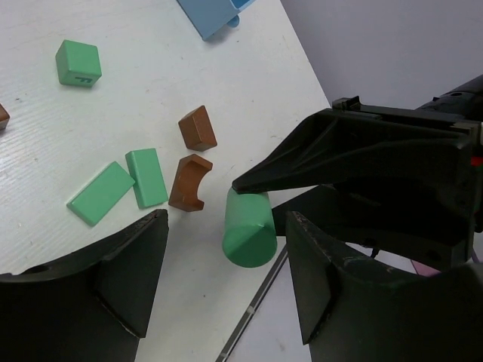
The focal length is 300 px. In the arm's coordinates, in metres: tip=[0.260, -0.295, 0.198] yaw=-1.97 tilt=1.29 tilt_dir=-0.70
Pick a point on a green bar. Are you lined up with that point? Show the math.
Green bar: at (143, 162)
Where the gripper would land if lowered vertically: (92, 239)
Offset right in the picture ≈ 0.036 m
Offset up in the picture ≈ 0.081 m
Picture right, in the arm's axes = (cos(yaw), sin(yaw)) = (cos(-1.97), sin(-1.97)) = (-0.389, -0.921)
Picture up, in the arm's axes = (-sin(yaw), cos(yaw)) = (0.921, -0.389)
Move = offset right × picture right + offset up × picture up = 0.036 × (-0.389, -0.921) + 0.081 × (0.921, -0.389) = (0.061, -0.065) m
New position = tip + move = (0.260, -0.295) + (0.061, -0.065) = (0.321, -0.360) m
Length of the move = √(0.061² + (-0.065)²) = 0.089 m
Lined up (within 0.02 m)? 0.089 ≥ 0.02, so no
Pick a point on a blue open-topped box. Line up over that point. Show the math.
Blue open-topped box: at (208, 15)
Where the gripper would land if lowered vertically: (92, 239)
Offset right in the picture ≈ 0.093 m
Offset up in the picture ≈ 0.296 m
Picture right, in the arm's axes = (cos(yaw), sin(yaw)) = (cos(-1.97), sin(-1.97)) = (-0.389, -0.921)
Picture up, in the arm's axes = (-sin(yaw), cos(yaw)) = (0.921, -0.389)
Move = offset right × picture right + offset up × picture up = 0.093 × (-0.389, -0.921) + 0.296 × (0.921, -0.389) = (0.236, -0.201) m
New position = tip + move = (0.260, -0.295) + (0.236, -0.201) = (0.496, -0.496) m
Length of the move = √(0.236² + (-0.201)²) = 0.310 m
Lined up already (within 0.02 m)? 0.310 ≥ 0.02, so no
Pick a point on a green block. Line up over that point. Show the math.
Green block: at (94, 201)
Where the gripper would land if lowered vertically: (92, 239)
Offset right in the picture ≈ -0.008 m
Offset up in the picture ≈ 0.034 m
Picture right, in the arm's axes = (cos(yaw), sin(yaw)) = (cos(-1.97), sin(-1.97)) = (-0.389, -0.921)
Picture up, in the arm's axes = (-sin(yaw), cos(yaw)) = (0.921, -0.389)
Move = offset right × picture right + offset up × picture up = -0.008 × (-0.389, -0.921) + 0.034 × (0.921, -0.389) = (0.034, -0.006) m
New position = tip + move = (0.260, -0.295) + (0.034, -0.006) = (0.294, -0.301) m
Length of the move = √(0.034² + (-0.006)²) = 0.035 m
Lined up already (within 0.02 m)? 0.035 ≥ 0.02, so no
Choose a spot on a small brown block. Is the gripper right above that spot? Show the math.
Small brown block: at (195, 126)
Where the gripper would land if lowered vertically: (92, 239)
Offset right in the picture ≈ 0.086 m
Offset up in the picture ≈ 0.135 m
Picture right, in the arm's axes = (cos(yaw), sin(yaw)) = (cos(-1.97), sin(-1.97)) = (-0.389, -0.921)
Picture up, in the arm's axes = (-sin(yaw), cos(yaw)) = (0.921, -0.389)
Move = offset right × picture right + offset up × picture up = 0.086 × (-0.389, -0.921) + 0.135 × (0.921, -0.389) = (0.091, -0.132) m
New position = tip + move = (0.260, -0.295) + (0.091, -0.132) = (0.351, -0.427) m
Length of the move = √(0.091² + (-0.132)²) = 0.160 m
Lined up (within 0.02 m)? 0.160 ≥ 0.02, so no
